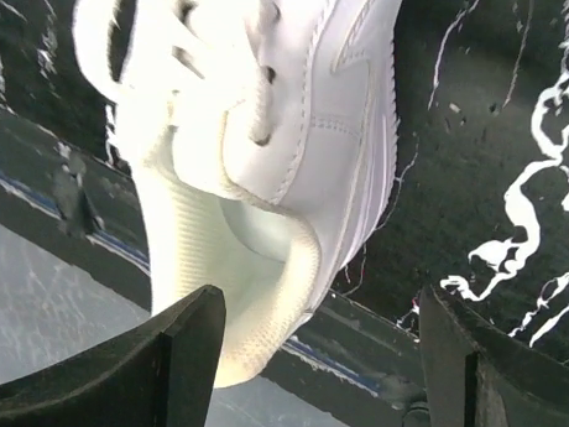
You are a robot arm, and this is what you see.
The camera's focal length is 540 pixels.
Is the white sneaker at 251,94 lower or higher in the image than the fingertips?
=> The white sneaker at 251,94 is higher in the image.
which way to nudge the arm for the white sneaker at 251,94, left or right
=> Relative to my fingers, the white sneaker at 251,94 is on my left.
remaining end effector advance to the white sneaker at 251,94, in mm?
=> Depth-wise, along the approach, the white sneaker at 251,94 lies in front of the fingers by 33 mm.
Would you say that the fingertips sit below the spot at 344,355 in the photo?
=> No.
